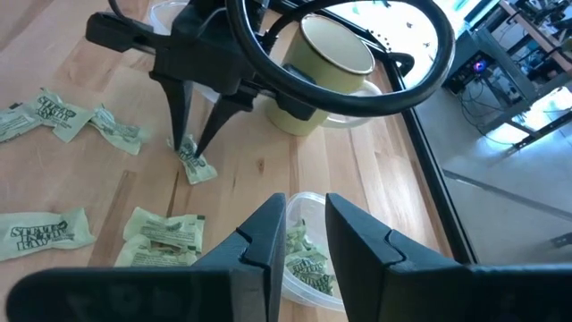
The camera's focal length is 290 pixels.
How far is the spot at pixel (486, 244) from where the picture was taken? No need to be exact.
about 1.91 metres

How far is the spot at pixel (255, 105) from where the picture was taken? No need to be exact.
about 0.37 metres

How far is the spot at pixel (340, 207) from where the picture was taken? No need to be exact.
about 0.09 metres

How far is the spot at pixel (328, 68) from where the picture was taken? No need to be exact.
about 0.29 metres

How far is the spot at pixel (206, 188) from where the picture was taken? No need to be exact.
about 0.28 metres

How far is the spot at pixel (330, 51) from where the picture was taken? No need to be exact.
about 0.30 metres

